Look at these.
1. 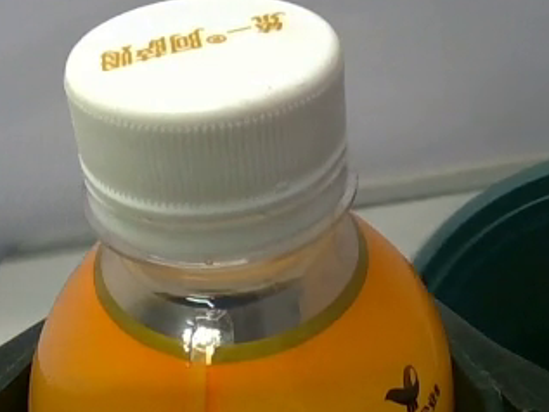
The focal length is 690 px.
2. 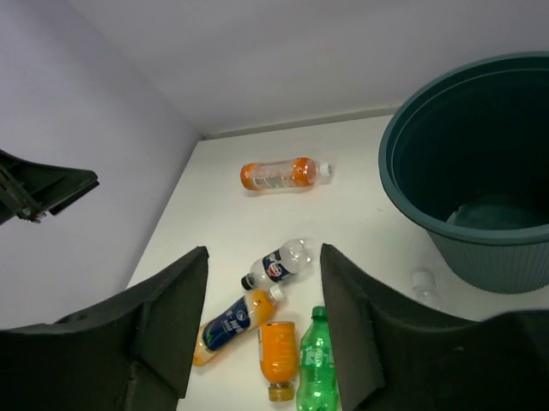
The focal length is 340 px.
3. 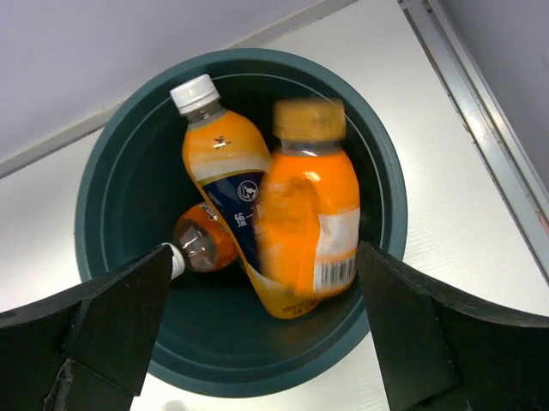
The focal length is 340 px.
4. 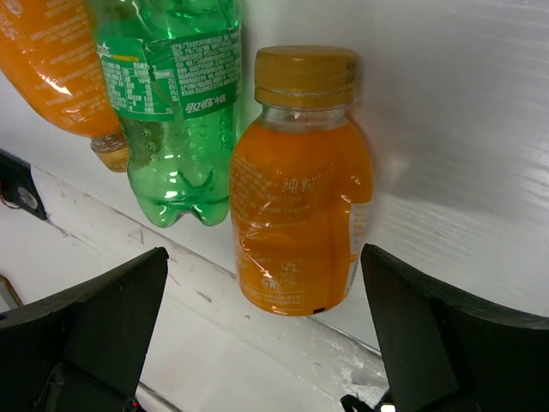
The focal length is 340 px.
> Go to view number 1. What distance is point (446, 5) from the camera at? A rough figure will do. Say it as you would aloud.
fifty-two centimetres
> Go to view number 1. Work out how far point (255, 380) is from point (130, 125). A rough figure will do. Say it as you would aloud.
three centimetres
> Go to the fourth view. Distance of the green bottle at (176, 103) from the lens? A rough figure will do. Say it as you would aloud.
fourteen centimetres
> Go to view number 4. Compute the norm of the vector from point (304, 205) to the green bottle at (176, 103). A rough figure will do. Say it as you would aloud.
seven centimetres
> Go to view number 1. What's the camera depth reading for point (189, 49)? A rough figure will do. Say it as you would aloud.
eight centimetres
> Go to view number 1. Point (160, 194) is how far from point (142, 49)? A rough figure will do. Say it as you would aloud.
two centimetres
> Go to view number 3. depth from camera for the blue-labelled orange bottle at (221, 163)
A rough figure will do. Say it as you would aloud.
twenty-four centimetres
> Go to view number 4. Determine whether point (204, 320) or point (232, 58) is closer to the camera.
point (232, 58)
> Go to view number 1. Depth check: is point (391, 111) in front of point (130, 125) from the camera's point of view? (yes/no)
no
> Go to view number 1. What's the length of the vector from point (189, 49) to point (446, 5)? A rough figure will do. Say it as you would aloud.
forty-eight centimetres
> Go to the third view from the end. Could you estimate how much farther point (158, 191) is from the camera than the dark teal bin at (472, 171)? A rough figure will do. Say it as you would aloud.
fifty-one centimetres
